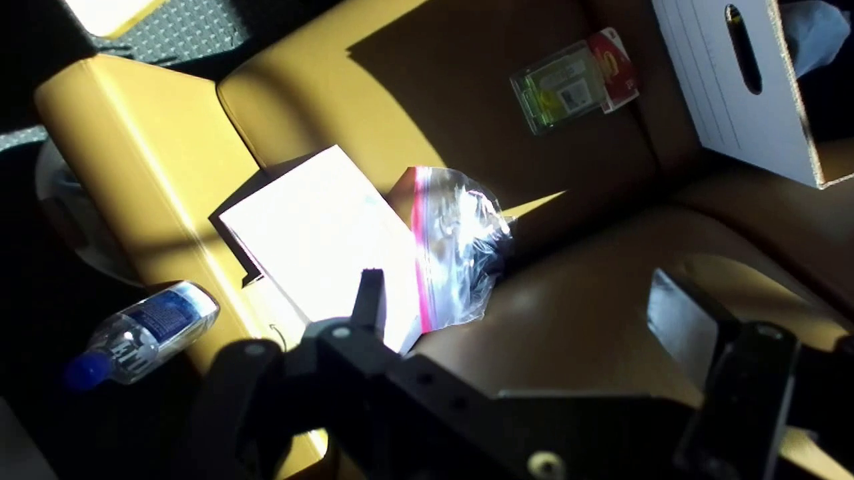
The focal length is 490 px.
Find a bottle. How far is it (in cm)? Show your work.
Location: (161, 327)
Opposite edges: (119, 311), (158, 367)
Size in pixels = sqrt((158 - 119)^2 + (367 - 311)^2) = 68 px
True size ≈ 6.7 cm
Distance = focal length * true size / size in pixels = 490 * 6.7 / 68 = 48.3 cm
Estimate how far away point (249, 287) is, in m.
0.613
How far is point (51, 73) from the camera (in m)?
1.261
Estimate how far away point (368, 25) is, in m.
0.732
